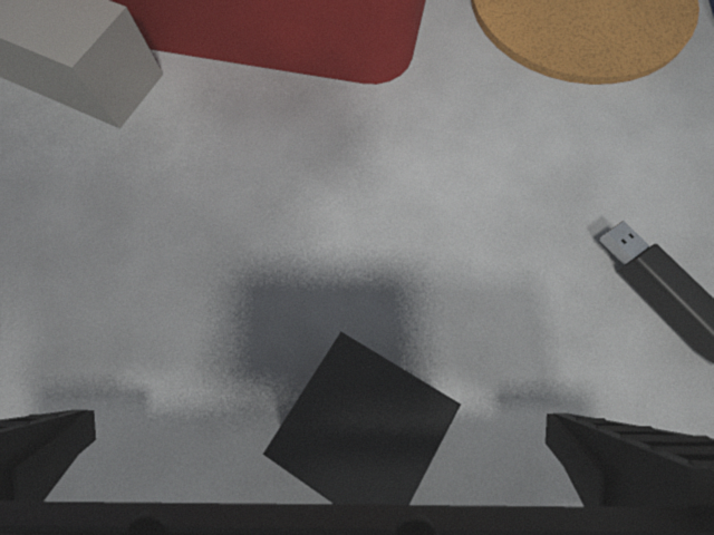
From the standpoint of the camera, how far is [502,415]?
146 mm

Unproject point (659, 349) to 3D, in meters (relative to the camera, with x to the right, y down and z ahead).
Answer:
(0.099, 0.027, 0.152)

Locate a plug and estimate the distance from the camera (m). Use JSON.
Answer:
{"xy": [665, 287], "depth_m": 0.147}

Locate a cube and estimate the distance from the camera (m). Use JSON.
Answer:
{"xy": [363, 428], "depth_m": 0.112}

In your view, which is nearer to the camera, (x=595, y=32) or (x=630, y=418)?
(x=630, y=418)

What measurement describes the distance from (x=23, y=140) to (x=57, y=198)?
34mm

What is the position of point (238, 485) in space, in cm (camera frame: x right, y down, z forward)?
(-3.6, 6.6, 14.0)

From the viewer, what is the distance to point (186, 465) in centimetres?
14.3

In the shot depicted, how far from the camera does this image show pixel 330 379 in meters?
0.116

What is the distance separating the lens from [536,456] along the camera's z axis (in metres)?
0.141

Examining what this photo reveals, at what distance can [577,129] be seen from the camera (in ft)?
0.603

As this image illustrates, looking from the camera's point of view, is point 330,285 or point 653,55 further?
point 653,55

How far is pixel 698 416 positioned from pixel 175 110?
218mm

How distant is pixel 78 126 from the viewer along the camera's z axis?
190 mm

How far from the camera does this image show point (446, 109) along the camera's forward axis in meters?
0.189

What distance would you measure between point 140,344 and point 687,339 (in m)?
0.180

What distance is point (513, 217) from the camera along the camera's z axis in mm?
170

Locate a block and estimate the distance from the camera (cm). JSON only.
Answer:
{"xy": [77, 55], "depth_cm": 16.0}

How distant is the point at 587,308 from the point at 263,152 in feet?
0.433

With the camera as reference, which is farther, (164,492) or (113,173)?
(113,173)
